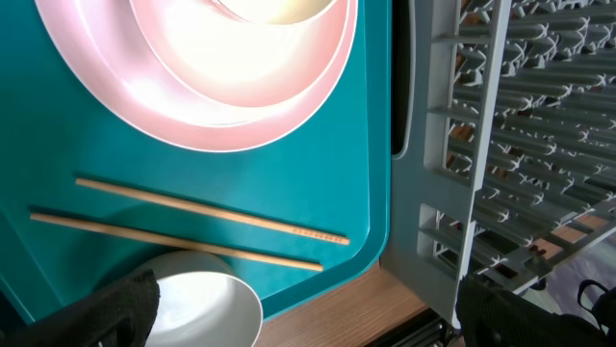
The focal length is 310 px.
Please say distance from gripper finger tip until the teal tray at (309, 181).
[a] 32.6 centimeters
[b] 19.1 centimeters
[c] 11.2 centimeters
[d] 55.7 centimeters
[b]
